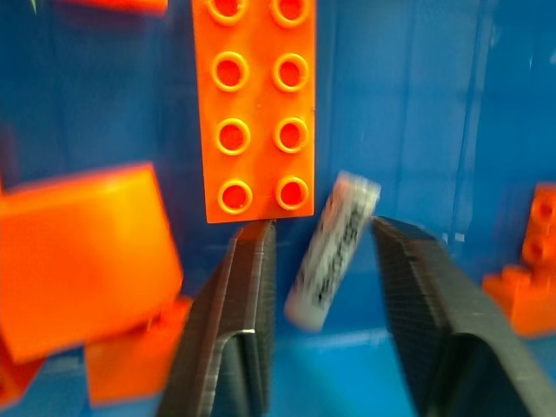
Check whether the distance from the camera to the point at x=423, y=316 exceeds 3.3 cm. Answer yes or no.
Answer: Yes
Could you estimate how far the point at x=467, y=172 is from the camera?
Answer: 13 cm
Range to the point at x=460, y=181?
Answer: 13 cm
Tell me the distance between the camera and the point at x=528, y=188.
Answer: 14 cm
what depth is the point at x=130, y=286 at
Answer: 7 cm
How far off is the point at x=148, y=95 from whoever took this picture?
Answer: 9 cm
